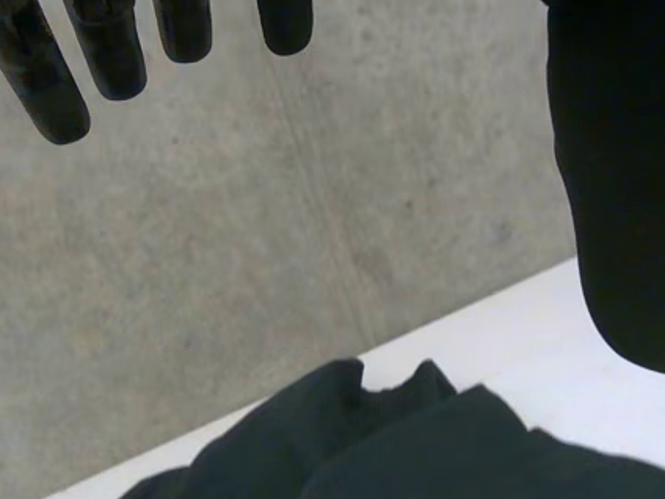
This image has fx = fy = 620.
Report the depth value at the spot at pixel (x=94, y=347).
A. 490.6 cm B. 129.2 cm C. 66.3 cm D. 251.7 cm
-> C. 66.3 cm
Can you tell if the spot at pixel (x=571, y=426) is more than 86 cm away from the camera?
A. No B. Yes
-> A. No
Give me the depth of the spot at pixel (x=251, y=71).
A. 34.4 cm B. 67.4 cm C. 17.6 cm
-> B. 67.4 cm
camera distance: the spot at pixel (x=615, y=435) less than the spot at pixel (x=535, y=198)?
A. Yes B. No
-> A. Yes
What's the camera depth reading for the spot at pixel (x=366, y=21)?
A. 141.5 cm B. 70.6 cm C. 567.6 cm D. 283.4 cm
-> B. 70.6 cm
does the spot at pixel (x=347, y=68) exceed 150 cm in distance from the camera
A. Yes B. No
-> B. No
